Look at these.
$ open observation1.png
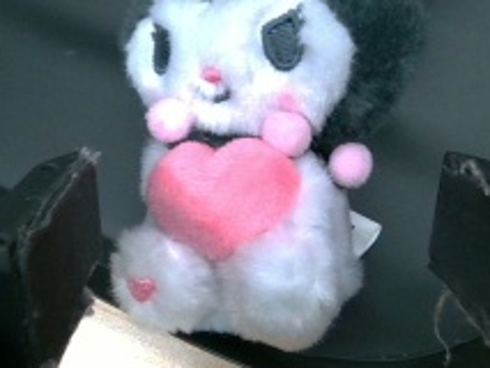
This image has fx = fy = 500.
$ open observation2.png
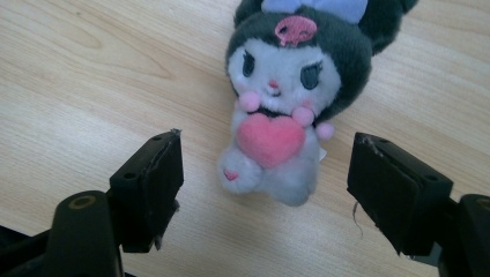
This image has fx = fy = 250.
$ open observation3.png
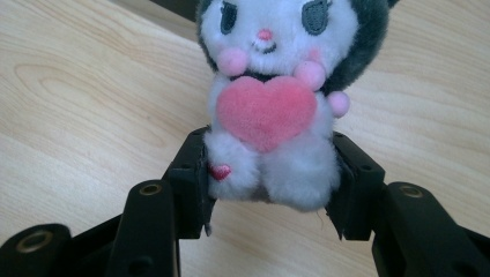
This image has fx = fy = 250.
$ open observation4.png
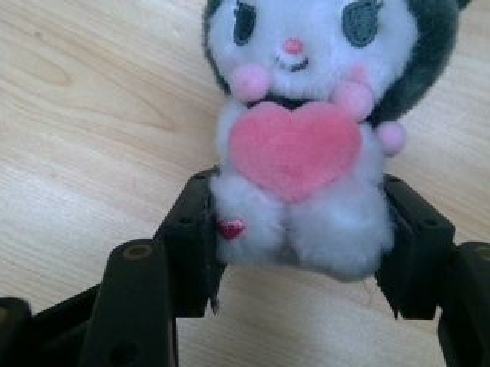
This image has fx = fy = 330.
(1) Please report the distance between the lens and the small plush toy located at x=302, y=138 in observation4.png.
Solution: 6.8 cm
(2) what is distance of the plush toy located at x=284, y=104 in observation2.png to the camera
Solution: 11.8 cm
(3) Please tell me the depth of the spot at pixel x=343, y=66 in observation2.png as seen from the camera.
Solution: 10.8 cm
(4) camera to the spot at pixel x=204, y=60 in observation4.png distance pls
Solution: 14.6 cm
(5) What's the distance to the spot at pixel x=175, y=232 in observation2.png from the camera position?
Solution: 16.9 cm
